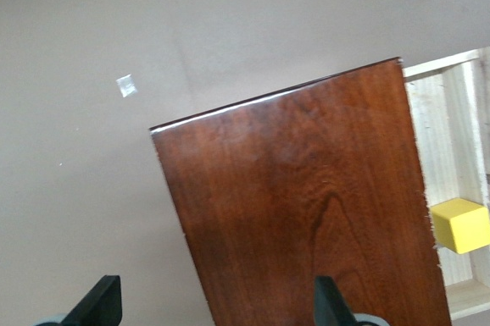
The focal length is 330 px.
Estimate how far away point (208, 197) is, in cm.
33.4
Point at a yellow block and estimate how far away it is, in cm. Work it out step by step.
Position in the image: (462, 224)
Edge pixels: (455, 198), (468, 251)
Apparent size = √((468 − 455)² + (251 − 198)²) = 55 px
Actual size ≈ 6.9 cm
Depth = focal length × actual size / apparent size = 330 × 6.9 / 55 = 41.4 cm
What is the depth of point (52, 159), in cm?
52.3
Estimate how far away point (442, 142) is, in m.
0.426
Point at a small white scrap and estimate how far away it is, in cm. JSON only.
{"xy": [127, 86], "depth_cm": 51.2}
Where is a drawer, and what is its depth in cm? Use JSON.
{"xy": [452, 119], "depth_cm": 41.5}
